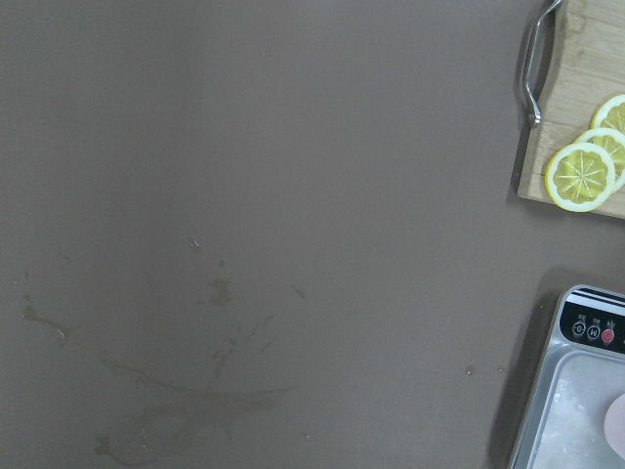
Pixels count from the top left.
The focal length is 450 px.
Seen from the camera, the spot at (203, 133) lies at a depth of 0.362 meters.
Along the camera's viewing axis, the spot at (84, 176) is 0.355 meters out.
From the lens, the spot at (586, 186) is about 0.377 meters away.
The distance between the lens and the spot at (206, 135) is 0.363 meters.
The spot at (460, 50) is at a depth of 0.379 meters.
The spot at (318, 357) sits 0.392 meters from the camera.
